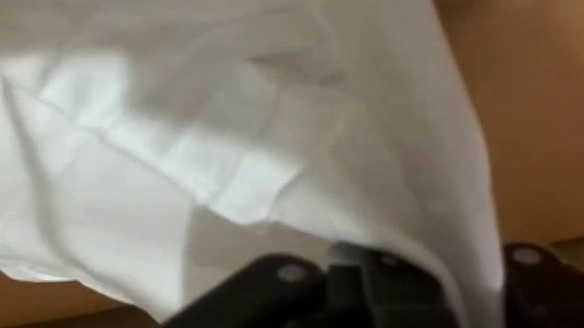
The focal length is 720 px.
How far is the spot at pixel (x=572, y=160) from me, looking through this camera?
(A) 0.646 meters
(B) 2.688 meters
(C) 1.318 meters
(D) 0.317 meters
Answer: (A) 0.646 meters
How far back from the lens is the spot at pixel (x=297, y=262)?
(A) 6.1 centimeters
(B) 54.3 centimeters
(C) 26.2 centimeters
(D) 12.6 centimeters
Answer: (D) 12.6 centimeters
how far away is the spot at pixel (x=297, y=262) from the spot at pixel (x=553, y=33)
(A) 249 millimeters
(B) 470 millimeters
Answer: (B) 470 millimeters
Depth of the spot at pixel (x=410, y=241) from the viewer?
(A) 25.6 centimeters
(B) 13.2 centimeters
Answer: (B) 13.2 centimeters
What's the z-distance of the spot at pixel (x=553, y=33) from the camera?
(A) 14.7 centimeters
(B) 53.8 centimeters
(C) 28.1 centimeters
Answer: (B) 53.8 centimeters
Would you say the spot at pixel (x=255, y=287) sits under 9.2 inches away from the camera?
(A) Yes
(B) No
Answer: (A) Yes
